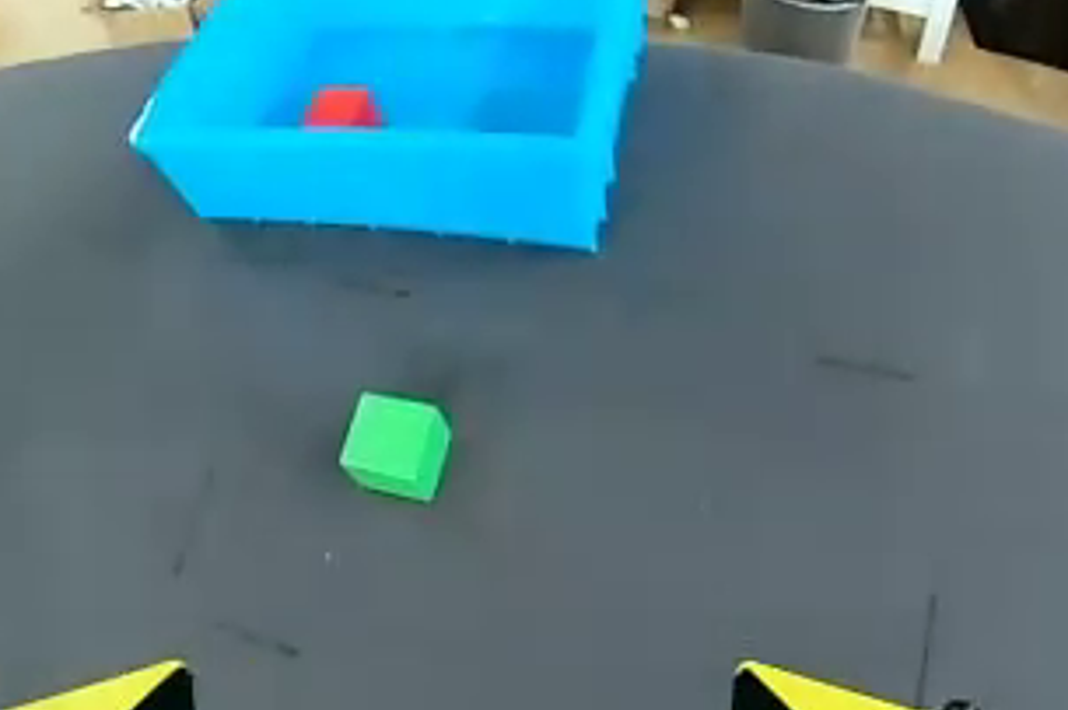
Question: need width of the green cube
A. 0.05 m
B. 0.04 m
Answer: B. 0.04 m

